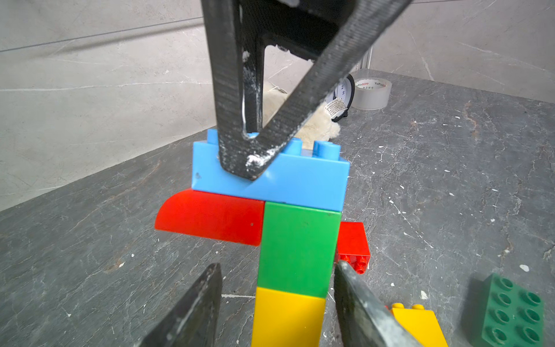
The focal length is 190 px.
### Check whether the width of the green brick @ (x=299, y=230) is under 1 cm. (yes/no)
No

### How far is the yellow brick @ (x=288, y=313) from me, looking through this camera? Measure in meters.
About 0.086 m

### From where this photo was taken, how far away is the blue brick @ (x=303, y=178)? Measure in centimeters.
About 7.8 cm

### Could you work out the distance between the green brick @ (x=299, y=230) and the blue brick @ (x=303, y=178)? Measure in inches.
About 0.8 in

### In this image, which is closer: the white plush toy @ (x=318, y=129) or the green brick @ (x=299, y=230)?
The green brick

